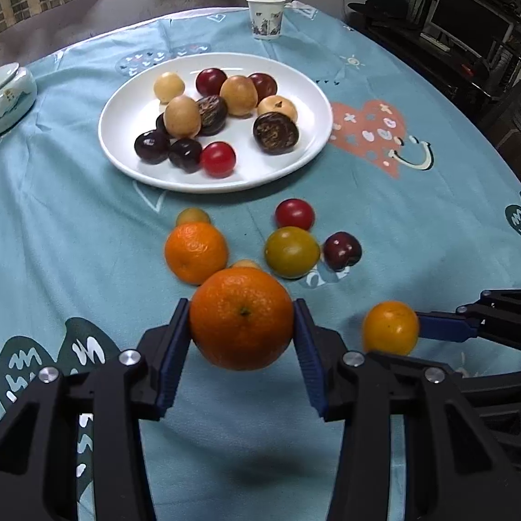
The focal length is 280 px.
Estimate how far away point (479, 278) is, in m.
0.211
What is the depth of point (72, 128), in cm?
30.2
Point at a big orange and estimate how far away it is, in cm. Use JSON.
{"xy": [241, 318], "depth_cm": 9.9}
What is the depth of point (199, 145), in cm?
24.6
